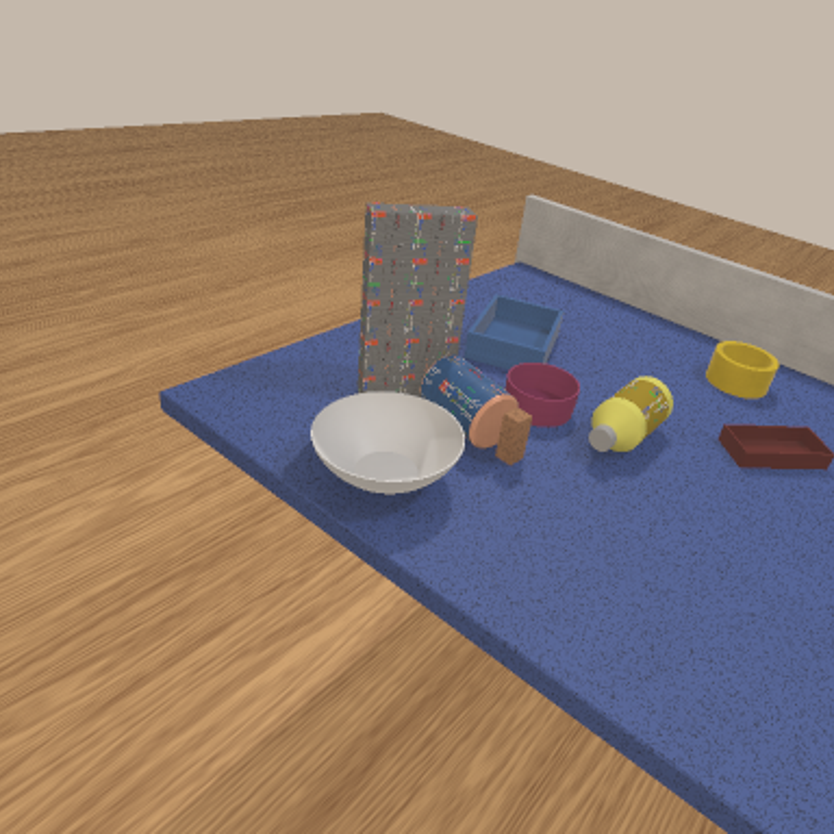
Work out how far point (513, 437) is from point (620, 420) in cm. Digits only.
13.6

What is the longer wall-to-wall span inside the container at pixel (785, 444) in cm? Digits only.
12.2

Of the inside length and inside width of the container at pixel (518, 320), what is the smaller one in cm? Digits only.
10.4

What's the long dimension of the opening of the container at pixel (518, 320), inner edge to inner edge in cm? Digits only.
14.7

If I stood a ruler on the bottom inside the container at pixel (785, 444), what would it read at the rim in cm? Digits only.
2.2

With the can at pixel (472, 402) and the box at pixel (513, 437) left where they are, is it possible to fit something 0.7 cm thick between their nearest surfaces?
yes

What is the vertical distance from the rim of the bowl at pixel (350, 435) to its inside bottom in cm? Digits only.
5.2

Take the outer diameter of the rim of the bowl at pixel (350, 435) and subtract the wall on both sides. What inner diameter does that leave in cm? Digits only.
15.9

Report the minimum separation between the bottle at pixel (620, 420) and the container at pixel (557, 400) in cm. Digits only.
3.3

